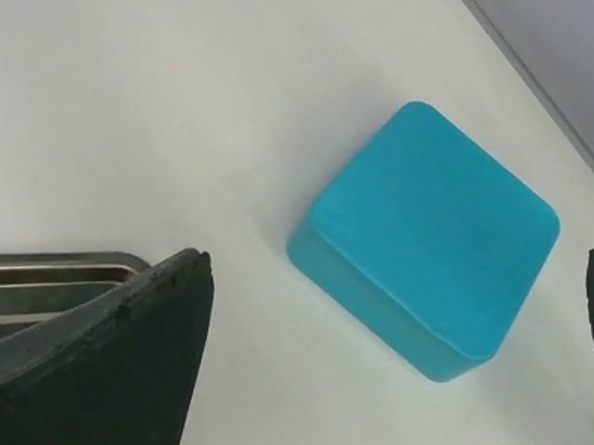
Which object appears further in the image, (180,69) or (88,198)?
(180,69)

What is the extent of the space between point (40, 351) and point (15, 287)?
413mm

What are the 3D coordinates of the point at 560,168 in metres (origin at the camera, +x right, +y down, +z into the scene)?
(0.295, -0.059, 0.684)

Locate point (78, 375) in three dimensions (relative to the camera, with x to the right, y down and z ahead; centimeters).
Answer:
(-2.9, 2.1, 9.5)

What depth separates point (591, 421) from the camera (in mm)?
554

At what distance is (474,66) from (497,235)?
10.47 inches

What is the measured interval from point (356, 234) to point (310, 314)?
0.08 metres

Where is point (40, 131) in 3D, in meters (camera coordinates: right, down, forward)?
(-0.195, -0.072, 0.534)

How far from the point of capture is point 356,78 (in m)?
0.65

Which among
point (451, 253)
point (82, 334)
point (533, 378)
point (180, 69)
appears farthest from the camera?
point (180, 69)

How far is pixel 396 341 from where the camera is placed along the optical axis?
0.52 metres

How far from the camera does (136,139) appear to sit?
55.4 centimetres

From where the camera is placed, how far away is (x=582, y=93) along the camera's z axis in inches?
30.53

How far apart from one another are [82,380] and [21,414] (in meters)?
0.01

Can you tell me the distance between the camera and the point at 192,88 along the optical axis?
59.2 cm

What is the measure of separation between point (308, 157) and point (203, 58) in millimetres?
135

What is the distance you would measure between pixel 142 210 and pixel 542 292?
372 mm

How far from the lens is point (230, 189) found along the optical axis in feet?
1.83

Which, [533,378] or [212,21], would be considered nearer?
[533,378]

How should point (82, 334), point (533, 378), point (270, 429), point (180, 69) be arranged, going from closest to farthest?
point (82, 334) → point (270, 429) → point (533, 378) → point (180, 69)

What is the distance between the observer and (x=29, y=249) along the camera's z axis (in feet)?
1.62

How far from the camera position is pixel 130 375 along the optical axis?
0.11 meters
